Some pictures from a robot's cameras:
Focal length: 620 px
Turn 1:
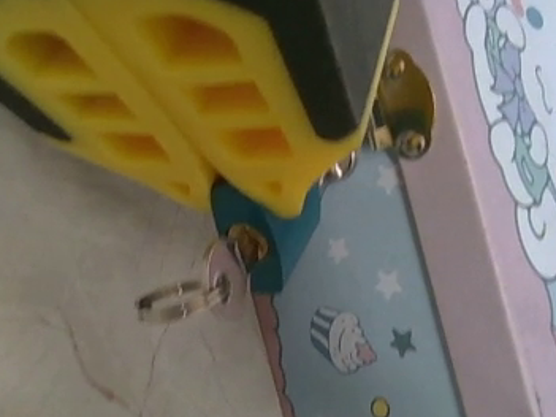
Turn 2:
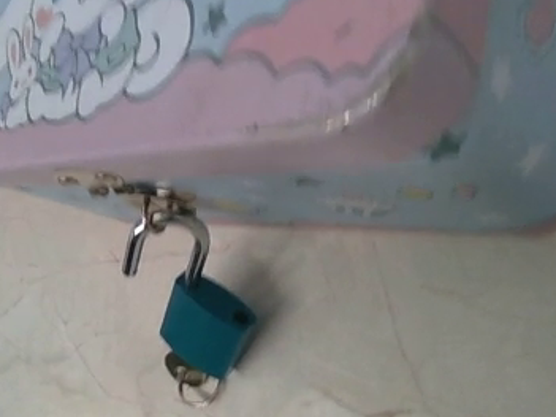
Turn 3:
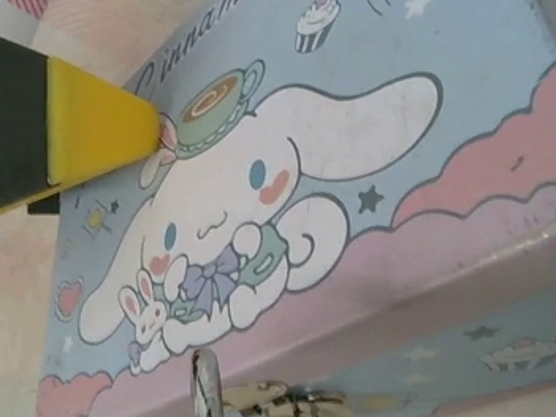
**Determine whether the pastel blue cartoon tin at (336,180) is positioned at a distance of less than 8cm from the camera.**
no

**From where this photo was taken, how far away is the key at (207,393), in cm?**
10.0cm

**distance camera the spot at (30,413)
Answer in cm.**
35.8cm

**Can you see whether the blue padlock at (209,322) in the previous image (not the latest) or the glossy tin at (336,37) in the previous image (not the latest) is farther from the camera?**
the blue padlock

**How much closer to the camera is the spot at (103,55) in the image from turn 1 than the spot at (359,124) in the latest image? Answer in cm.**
5.8cm

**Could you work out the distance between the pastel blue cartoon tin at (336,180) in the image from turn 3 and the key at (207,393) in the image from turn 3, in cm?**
5.1cm

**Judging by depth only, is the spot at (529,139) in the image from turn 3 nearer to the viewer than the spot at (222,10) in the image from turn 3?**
yes

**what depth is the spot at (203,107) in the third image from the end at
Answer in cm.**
7.9cm

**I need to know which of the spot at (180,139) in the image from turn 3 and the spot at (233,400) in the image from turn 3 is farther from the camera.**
the spot at (180,139) in the image from turn 3

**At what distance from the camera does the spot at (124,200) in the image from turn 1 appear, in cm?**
15.4cm

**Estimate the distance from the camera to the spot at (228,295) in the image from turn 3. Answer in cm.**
13.9cm

